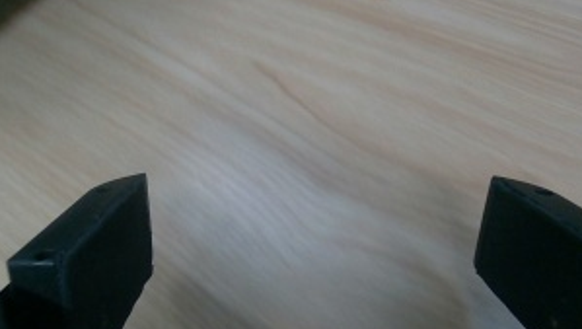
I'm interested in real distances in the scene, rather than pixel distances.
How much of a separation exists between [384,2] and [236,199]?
10.3 centimetres

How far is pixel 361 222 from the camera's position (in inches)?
4.69

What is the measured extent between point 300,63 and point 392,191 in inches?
2.33

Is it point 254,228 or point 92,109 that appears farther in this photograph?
point 92,109

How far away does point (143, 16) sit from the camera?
16.9 centimetres

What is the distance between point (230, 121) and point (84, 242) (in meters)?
0.081

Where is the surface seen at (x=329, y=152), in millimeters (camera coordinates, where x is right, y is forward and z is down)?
(12, 132, -3)

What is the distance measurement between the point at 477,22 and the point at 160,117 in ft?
0.404

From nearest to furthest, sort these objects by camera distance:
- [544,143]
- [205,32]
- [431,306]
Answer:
[431,306] → [544,143] → [205,32]

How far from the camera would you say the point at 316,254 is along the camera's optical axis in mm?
114

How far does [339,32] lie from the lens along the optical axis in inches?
6.40

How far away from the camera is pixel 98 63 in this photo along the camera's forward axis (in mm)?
155

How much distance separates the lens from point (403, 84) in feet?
0.485

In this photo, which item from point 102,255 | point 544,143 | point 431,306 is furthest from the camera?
point 544,143

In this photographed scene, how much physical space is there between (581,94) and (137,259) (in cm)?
14.8

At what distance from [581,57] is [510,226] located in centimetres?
10.5

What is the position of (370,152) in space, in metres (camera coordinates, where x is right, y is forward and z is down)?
(0.024, 0.132, -0.003)

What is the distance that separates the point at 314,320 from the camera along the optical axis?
0.343 ft

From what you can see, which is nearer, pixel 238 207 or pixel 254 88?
pixel 238 207

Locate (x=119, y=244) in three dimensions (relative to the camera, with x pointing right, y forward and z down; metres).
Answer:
(-0.031, 0.075, 0.015)

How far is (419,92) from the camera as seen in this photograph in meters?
0.146

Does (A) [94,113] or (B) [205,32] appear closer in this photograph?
(A) [94,113]

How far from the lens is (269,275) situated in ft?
0.364
